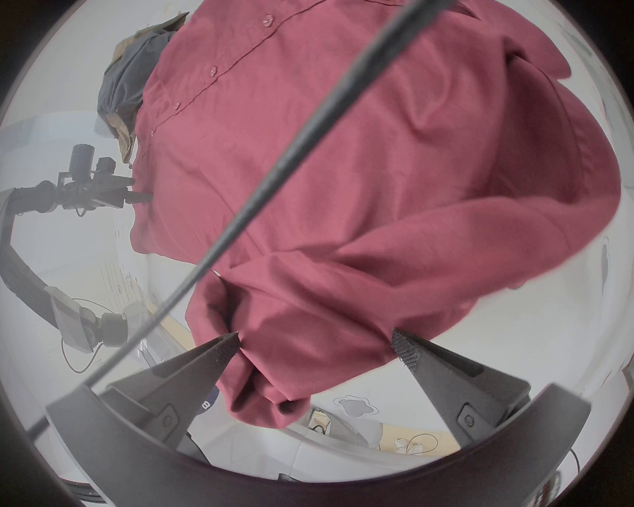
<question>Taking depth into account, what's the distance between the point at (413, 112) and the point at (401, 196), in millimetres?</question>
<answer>Approx. 46 mm</answer>
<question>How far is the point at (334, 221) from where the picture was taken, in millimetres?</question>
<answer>Approx. 99 mm</answer>
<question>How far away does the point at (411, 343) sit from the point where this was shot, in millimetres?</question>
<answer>Approx. 71 mm</answer>
